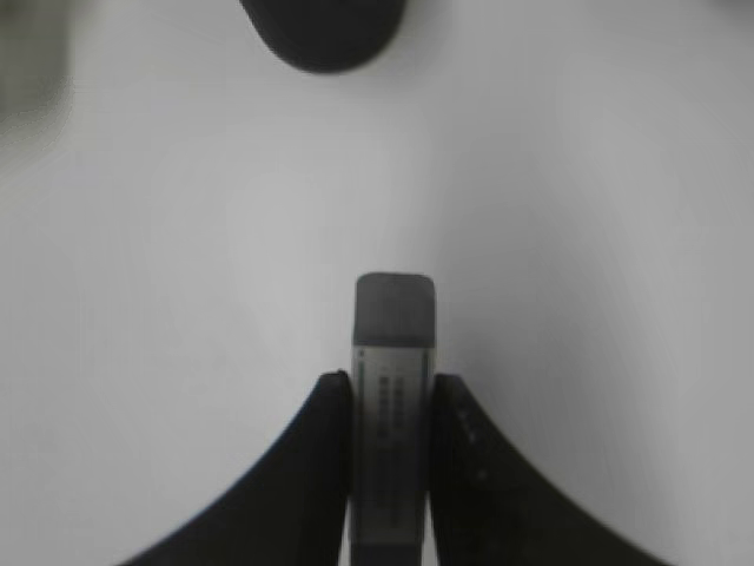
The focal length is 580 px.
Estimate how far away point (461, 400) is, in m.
0.104
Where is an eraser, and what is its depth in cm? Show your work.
Location: (396, 353)
Opposite edges: (355, 418), (428, 421)
Span in the image = sqrt((428 - 355)**2 + (421 - 418)**2) = 73 px
Physical span ~ 1.4 cm
Distance from the camera = focal length * physical span / span in the image = 580 * 1.4 / 73 = 11.1 cm
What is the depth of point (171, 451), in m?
0.279
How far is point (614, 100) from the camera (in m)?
0.279
